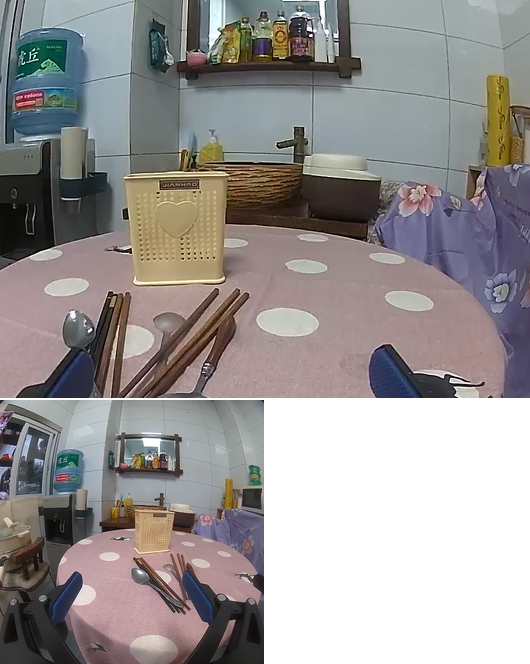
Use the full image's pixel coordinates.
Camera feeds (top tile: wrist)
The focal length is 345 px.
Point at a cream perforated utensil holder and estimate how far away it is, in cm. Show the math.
Position in the image: (179, 227)
Endpoints: (176, 172), (179, 283)
Span in pixels = √((179 - 176)² + (283 - 172)²) = 111 px
True span ≈ 15.7 cm
Depth = focal length · true span / span in pixels = 345 · 15.7 / 111 = 48.8 cm
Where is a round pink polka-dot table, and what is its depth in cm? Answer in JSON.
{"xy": [342, 354], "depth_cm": 31.5}
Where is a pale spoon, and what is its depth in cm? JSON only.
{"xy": [167, 323], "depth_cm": 36.6}
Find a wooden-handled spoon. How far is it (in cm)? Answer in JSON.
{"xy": [193, 393], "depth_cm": 25.8}
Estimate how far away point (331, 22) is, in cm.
116.8
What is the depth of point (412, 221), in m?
0.850
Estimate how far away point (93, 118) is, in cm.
114.4
